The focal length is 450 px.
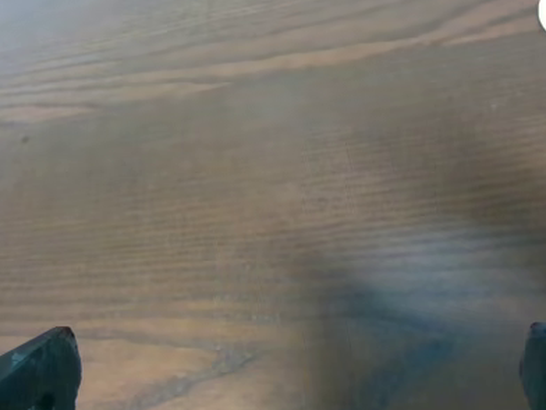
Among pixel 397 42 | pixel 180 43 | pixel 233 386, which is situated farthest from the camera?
pixel 180 43

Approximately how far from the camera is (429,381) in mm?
180

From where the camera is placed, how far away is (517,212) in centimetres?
20.6

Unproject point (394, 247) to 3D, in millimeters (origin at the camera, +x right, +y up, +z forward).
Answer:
(59, -20, 215)

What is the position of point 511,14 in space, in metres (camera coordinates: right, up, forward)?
(0.150, 0.120, 0.273)

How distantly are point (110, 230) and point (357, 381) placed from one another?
166 millimetres

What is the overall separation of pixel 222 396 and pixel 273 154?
0.440 feet

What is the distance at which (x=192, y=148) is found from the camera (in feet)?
0.949

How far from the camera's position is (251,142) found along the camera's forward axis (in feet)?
0.910

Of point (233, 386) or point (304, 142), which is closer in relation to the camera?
point (233, 386)

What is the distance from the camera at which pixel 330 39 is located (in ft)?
1.010

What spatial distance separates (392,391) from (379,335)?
23 mm

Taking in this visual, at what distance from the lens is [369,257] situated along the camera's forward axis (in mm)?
216

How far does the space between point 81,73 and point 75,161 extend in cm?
9.7

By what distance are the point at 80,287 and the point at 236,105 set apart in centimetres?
14.5

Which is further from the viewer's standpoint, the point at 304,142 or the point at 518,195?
the point at 304,142

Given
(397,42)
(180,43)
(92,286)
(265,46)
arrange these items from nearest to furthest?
(92,286) < (397,42) < (265,46) < (180,43)

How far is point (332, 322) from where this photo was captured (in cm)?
20.5

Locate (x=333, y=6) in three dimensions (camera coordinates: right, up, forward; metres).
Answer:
(0.045, 0.146, 0.327)

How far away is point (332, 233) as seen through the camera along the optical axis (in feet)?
0.750

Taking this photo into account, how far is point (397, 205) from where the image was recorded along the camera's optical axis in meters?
0.226

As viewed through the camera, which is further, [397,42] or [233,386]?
[397,42]

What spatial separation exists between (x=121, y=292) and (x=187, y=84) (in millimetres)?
155
